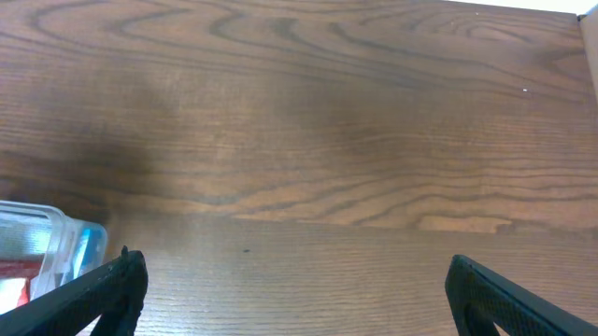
How far away from the fingertips is the container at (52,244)?
approximately 287 mm

